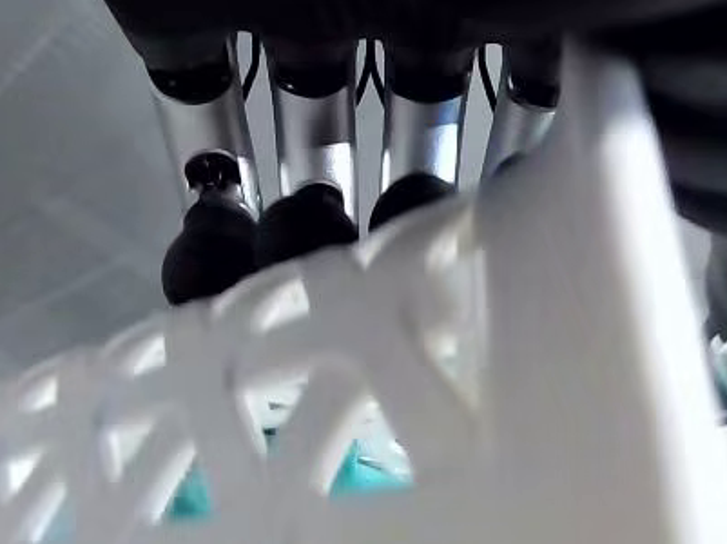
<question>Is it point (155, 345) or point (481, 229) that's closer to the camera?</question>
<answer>Point (481, 229)</answer>
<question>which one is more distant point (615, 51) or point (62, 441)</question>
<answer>Point (62, 441)</answer>
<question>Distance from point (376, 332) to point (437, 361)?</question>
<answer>1.0 centimetres</answer>
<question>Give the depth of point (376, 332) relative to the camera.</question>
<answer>7.2 centimetres</answer>
